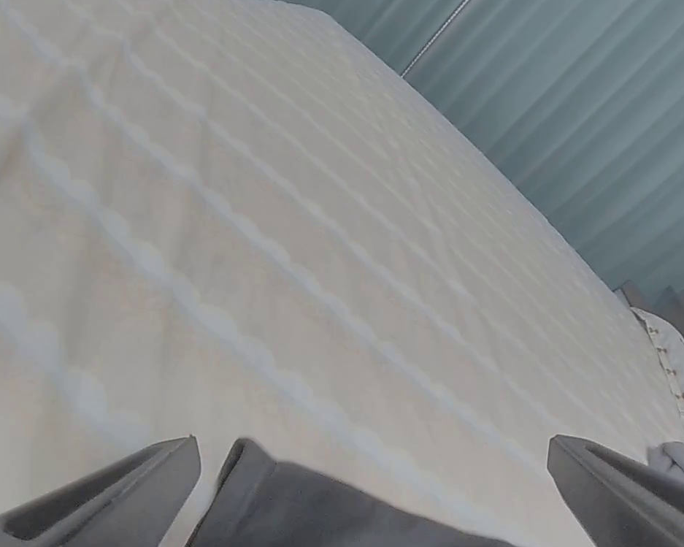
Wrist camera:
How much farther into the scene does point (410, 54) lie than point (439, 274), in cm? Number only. 78
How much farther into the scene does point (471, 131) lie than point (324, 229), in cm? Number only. 93
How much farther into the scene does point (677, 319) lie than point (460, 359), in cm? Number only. 100
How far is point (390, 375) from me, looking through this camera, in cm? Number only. 27
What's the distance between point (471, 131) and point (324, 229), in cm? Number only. 115
